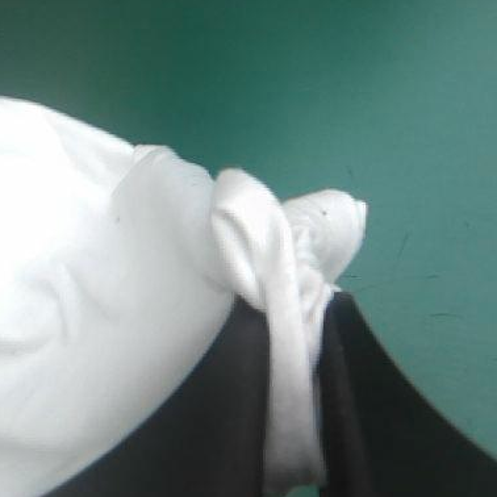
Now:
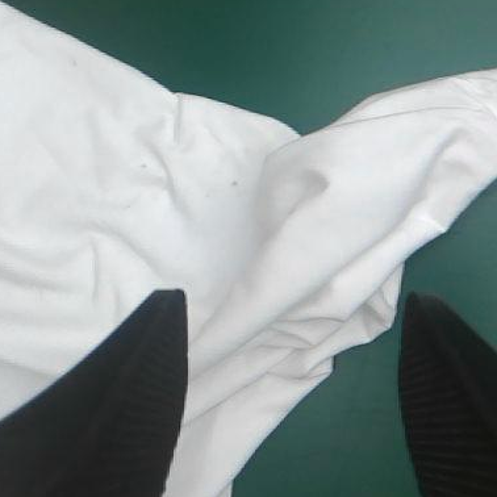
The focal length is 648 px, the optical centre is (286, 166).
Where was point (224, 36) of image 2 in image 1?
[234, 114]
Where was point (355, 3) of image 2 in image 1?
[346, 91]
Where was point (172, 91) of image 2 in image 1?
[186, 158]
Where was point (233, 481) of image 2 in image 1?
out of view
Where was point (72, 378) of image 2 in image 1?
on the gripper
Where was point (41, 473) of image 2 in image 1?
on the gripper
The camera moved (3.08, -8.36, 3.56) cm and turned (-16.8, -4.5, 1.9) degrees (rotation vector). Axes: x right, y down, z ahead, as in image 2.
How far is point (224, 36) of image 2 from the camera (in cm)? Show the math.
In image 1: (234, 114)
Lens distortion: small
Without the rotation = (234, 114) rotated by (16.8, 4.5, -1.9) degrees = (278, -86)
Parallax in y = -86 - 36 = -122 px
Pixels from centre = -86 - 166 = -252 px
Depth = (focal length * move down - pixels from centre * move ahead) / parallax = (648 * (-8.36) - (-252) * 3.56) / (-122) = (-5417.28 - (-897.12)) / (-122) = -4520.16 / (-122) = 37.1 cm
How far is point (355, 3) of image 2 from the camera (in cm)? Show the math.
In image 1: (346, 91)
Lens distortion: small
Without the rotation = (346, 91) rotated by (16.8, 4.5, -1.9) degrees = (399, -120)
Parallax in y = -120 - 3 = -123 px
Pixels from centre = -120 - 166 = -286 px
Depth = (focal length * move down - pixels from centre * move ahead) / parallax = (648 * (-8.36) - (-286) * 3.56) / (-123) = (-5417.28 - (-1018.16)) / (-123) = -4399.12 / (-123) = 35.8 cm
